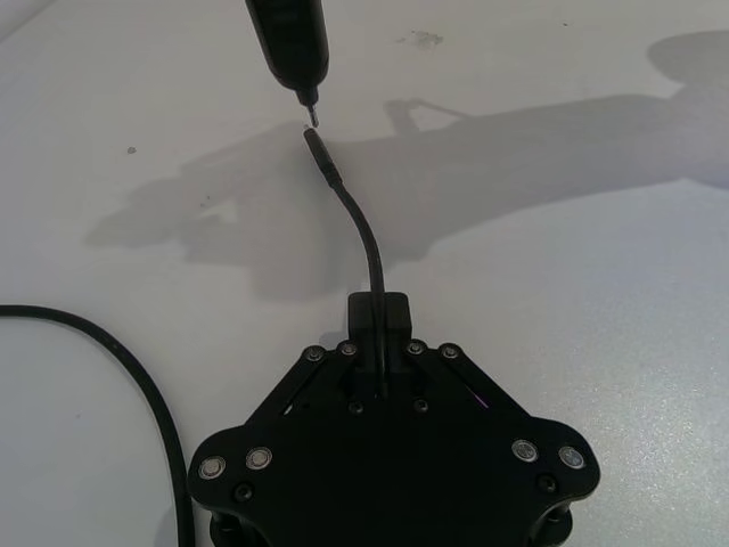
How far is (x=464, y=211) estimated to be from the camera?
0.213 meters

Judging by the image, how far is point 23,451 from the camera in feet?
0.567

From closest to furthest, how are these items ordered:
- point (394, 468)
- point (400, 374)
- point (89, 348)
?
1. point (394, 468)
2. point (400, 374)
3. point (89, 348)

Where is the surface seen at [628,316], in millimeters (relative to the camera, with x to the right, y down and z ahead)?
(108, 17, 181)

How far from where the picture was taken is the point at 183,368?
7.32 inches

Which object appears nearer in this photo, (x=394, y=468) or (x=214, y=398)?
(x=394, y=468)

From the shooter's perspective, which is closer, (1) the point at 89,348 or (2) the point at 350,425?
(2) the point at 350,425

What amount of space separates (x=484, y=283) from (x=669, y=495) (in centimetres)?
9.7

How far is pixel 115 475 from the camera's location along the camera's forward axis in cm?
16.8

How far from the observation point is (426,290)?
0.636 feet

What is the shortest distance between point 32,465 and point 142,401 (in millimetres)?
44

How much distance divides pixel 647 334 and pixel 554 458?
0.338ft

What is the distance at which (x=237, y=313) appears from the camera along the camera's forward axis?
19.7 centimetres

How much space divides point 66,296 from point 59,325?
0.047 feet

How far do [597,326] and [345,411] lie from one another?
0.119 meters

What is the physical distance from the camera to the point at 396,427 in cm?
11.1

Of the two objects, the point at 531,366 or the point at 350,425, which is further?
the point at 531,366

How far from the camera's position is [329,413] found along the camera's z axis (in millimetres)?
115

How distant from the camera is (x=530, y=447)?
106mm

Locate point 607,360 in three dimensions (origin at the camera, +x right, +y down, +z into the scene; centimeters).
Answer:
(9.5, 3.3, 17.3)

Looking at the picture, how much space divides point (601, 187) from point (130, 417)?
23.4 centimetres

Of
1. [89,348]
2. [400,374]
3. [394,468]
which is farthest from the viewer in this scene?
[89,348]

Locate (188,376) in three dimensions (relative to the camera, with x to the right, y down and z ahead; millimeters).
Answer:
(-72, 42, 184)
